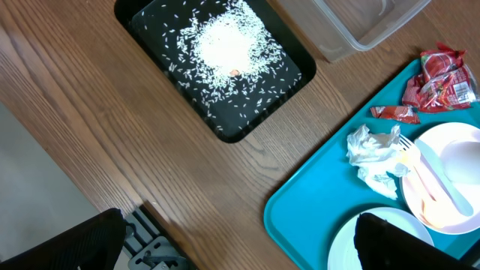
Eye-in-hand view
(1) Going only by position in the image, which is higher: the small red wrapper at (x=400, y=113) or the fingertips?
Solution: the small red wrapper at (x=400, y=113)
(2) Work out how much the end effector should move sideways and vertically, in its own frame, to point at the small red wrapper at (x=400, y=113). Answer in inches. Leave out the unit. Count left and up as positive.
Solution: (-10.2, -2.7)
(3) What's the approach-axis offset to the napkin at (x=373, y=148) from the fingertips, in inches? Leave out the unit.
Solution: 9.6
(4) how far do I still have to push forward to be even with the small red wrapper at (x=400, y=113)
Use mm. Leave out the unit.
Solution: 298
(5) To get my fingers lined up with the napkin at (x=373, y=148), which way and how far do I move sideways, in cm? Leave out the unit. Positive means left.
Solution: -19.8
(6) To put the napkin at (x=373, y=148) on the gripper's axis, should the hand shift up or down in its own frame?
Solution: down
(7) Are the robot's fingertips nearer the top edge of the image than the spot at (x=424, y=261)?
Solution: yes
